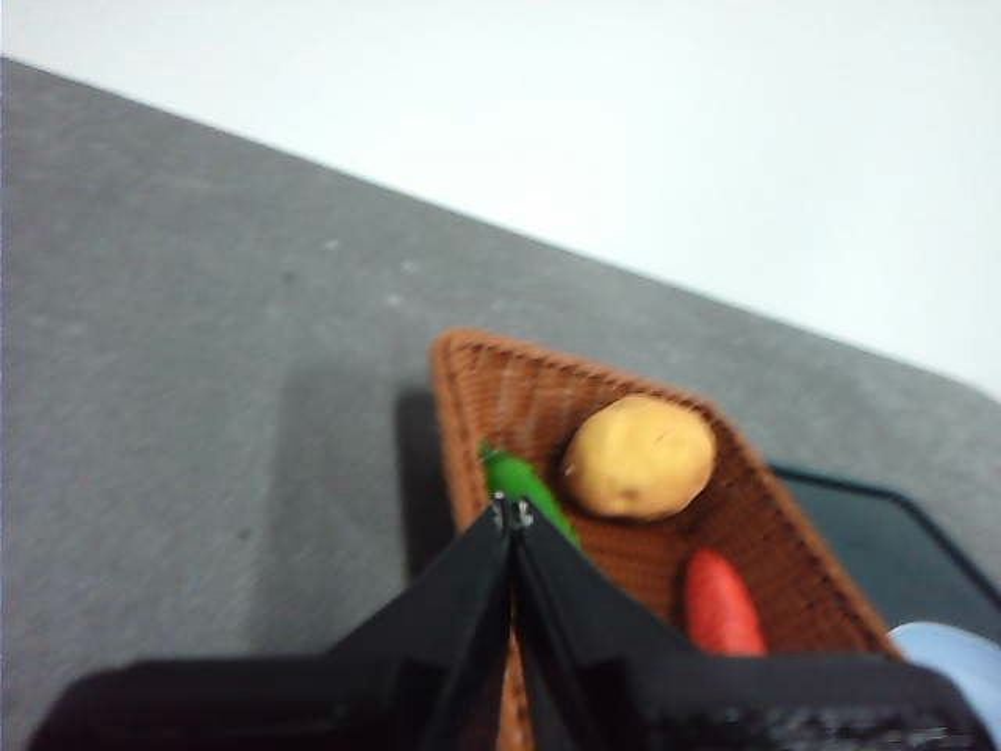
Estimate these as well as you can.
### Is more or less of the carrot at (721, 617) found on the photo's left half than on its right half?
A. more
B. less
B

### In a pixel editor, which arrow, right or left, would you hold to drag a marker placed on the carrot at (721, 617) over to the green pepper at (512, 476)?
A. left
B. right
A

